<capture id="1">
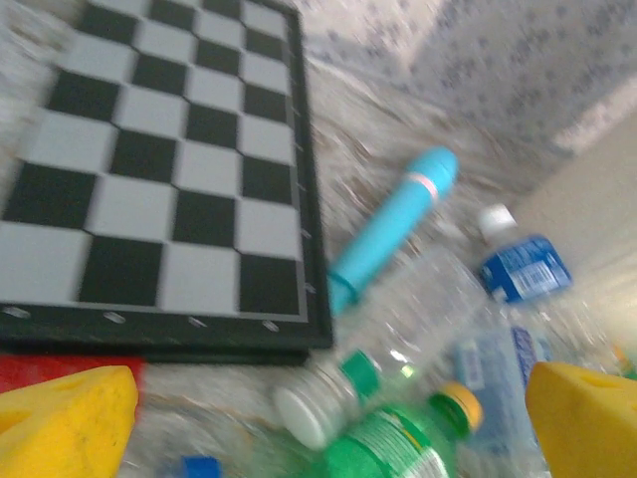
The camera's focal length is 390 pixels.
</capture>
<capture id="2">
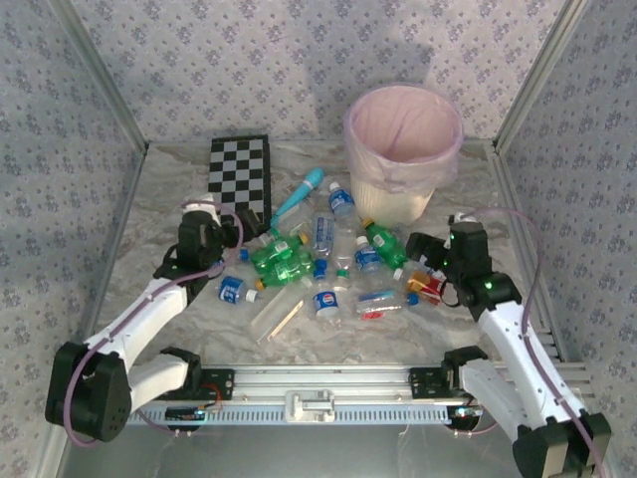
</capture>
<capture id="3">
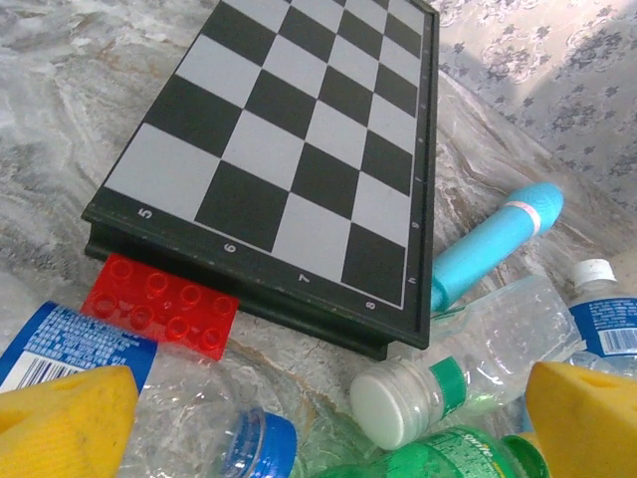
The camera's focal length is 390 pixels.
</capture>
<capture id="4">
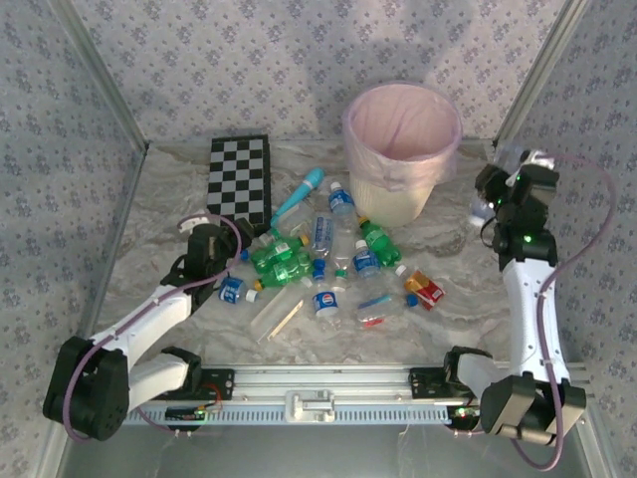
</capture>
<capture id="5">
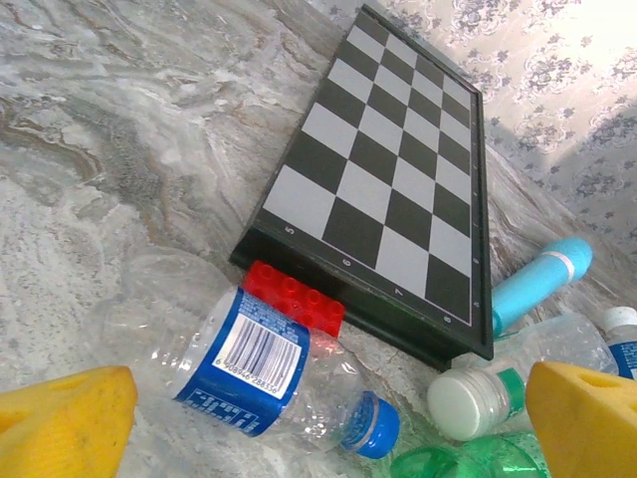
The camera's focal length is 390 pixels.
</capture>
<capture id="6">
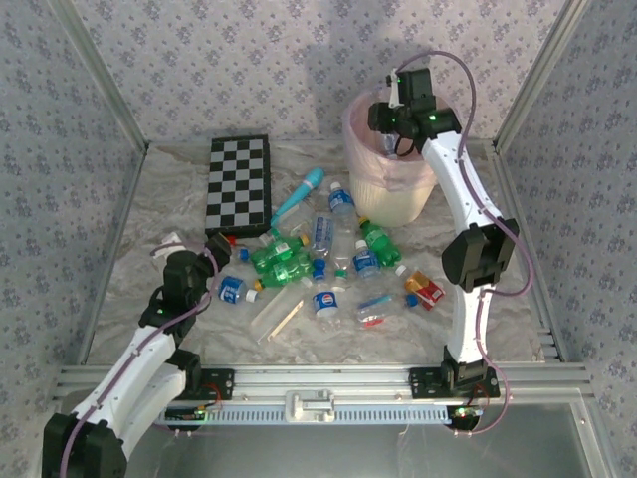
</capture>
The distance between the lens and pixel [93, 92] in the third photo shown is 22.6 cm.
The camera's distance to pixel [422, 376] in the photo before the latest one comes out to 27.4 cm.
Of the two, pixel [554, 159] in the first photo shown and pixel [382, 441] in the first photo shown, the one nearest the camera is pixel [382, 441] in the first photo shown.
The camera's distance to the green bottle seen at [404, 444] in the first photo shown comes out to 19.8 cm.
